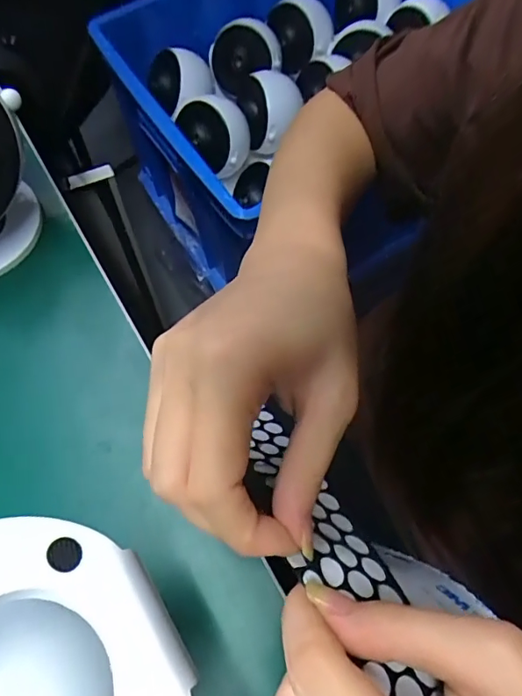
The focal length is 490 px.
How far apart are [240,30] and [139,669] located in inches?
33.13

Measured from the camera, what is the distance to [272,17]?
2.505 feet

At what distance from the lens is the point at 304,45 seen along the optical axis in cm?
84.4

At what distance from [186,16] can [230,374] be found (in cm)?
79.7

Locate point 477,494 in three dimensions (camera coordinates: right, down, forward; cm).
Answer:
(17.3, 11.7, 39.4)

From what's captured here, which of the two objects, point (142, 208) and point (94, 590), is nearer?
point (94, 590)

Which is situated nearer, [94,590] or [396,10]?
[94,590]

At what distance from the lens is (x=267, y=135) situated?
702 millimetres

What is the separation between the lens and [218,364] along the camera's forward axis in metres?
0.14

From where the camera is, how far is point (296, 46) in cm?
83.3

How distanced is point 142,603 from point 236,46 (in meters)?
0.83

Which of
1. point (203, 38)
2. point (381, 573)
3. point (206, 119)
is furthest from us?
point (203, 38)

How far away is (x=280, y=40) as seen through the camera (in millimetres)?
805

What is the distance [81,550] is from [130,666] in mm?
34

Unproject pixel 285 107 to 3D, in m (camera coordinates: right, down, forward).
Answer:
(0.036, -0.349, 0.712)

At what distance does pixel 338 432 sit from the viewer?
159 mm

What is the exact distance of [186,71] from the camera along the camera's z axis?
740mm

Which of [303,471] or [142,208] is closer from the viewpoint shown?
[303,471]

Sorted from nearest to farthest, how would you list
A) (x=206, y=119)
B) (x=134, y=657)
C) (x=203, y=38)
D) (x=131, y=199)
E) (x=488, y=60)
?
(x=134, y=657) → (x=488, y=60) → (x=206, y=119) → (x=203, y=38) → (x=131, y=199)

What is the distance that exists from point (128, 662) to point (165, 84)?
760 millimetres

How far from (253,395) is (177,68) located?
740mm

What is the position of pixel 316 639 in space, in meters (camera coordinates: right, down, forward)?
(0.014, 0.075, 0.127)

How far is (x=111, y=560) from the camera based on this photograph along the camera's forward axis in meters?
0.15
